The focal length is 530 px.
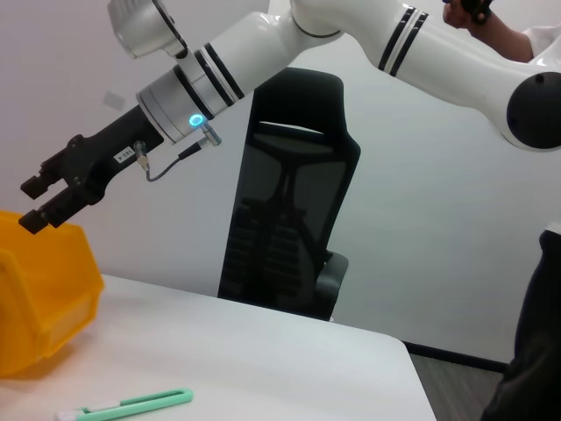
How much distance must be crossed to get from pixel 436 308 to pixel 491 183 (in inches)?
26.74

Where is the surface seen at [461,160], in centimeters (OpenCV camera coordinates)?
(90.0, -25.3, 258.7)

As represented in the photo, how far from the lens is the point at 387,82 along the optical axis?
2.507 metres

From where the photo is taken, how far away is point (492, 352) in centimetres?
278.5

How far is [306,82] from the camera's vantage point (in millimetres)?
1698

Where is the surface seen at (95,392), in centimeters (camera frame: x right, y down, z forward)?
(-15.8, 16.0, 47.7)

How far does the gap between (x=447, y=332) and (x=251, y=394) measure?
96.48 inches

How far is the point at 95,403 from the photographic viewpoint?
1.507 ft

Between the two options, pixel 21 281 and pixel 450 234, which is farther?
pixel 450 234

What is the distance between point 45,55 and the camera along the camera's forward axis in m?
0.768

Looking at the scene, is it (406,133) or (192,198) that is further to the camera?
(406,133)

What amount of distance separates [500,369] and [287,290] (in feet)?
5.620

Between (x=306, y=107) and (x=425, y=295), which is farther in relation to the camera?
(x=425, y=295)

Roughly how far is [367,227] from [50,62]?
205.0 centimetres

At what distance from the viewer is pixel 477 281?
2.712m

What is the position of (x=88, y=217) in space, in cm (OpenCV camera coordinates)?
(-28.0, 0.7, 80.9)

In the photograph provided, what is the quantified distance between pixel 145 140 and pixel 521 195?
2484 millimetres

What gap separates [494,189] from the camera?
2621 millimetres

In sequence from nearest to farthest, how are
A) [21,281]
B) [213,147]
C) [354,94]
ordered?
1. [21,281]
2. [213,147]
3. [354,94]

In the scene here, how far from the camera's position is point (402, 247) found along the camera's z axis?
2.666 metres

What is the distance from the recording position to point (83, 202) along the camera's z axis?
52.4cm

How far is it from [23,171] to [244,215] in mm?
981

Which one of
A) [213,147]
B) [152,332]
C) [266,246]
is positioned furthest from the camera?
[266,246]
